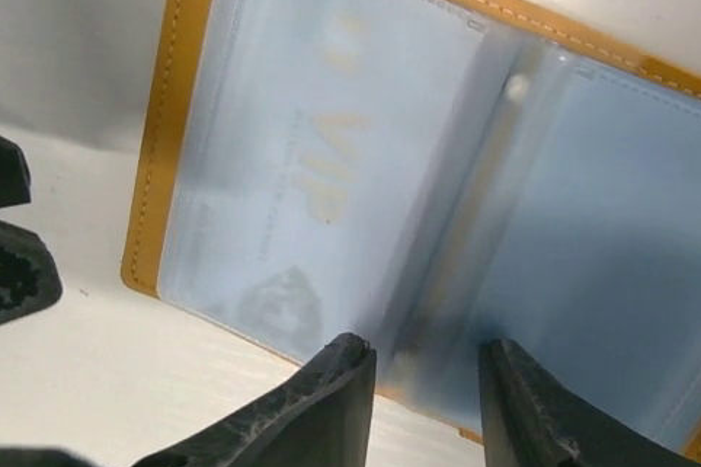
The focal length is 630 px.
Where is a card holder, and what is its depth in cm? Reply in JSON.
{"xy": [438, 175], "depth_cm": 14.5}
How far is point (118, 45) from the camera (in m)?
0.15
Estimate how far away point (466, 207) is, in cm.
14.6
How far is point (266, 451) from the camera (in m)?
0.08
